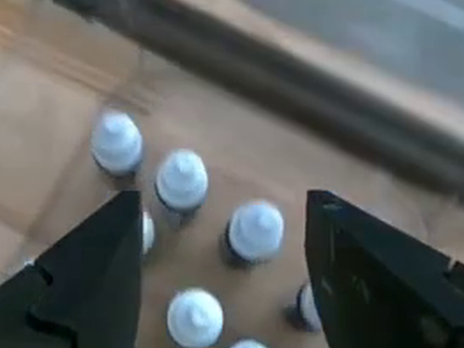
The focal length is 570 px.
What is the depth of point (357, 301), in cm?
8.1
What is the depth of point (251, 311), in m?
0.217
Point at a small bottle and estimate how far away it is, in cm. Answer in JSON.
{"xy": [194, 317], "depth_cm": 17.9}
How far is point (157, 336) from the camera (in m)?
0.212
